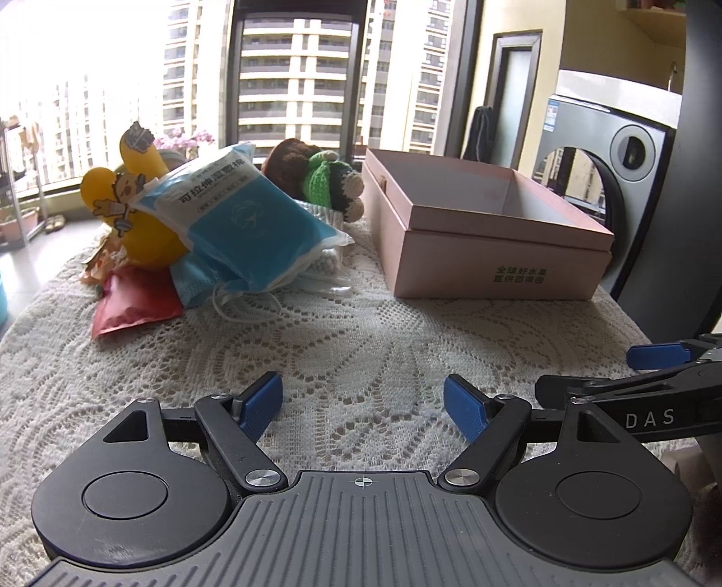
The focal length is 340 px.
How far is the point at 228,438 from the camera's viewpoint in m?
0.07

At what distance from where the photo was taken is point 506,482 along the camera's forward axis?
0.184ft

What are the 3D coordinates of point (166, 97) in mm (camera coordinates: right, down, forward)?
(-1128, -1152, 1454)

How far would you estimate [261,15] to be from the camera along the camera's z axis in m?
1.26

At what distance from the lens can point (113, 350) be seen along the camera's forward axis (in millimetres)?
165

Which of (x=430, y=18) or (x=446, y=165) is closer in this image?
(x=446, y=165)

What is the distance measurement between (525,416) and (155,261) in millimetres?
247

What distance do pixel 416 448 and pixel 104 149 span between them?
93.20 inches

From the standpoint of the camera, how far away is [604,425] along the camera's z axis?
69 mm

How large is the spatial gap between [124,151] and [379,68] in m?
1.87

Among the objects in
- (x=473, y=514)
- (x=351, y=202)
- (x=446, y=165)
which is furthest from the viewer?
(x=446, y=165)

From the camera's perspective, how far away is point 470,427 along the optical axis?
111mm

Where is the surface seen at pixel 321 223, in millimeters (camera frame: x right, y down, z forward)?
(-25, -45, 204)

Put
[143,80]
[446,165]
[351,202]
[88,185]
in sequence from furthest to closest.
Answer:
1. [143,80]
2. [446,165]
3. [351,202]
4. [88,185]

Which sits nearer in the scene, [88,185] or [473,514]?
[473,514]

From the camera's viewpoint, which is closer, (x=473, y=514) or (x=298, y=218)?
(x=473, y=514)

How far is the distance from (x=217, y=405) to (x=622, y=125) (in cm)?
120.9

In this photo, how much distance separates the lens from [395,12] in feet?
4.59

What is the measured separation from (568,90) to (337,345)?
139.8 cm

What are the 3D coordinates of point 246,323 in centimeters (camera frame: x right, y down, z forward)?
(-7.2, 1.7, 20.2)

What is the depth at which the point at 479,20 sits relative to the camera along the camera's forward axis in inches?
54.82

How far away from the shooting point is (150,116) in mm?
1493

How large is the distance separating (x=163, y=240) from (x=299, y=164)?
156mm
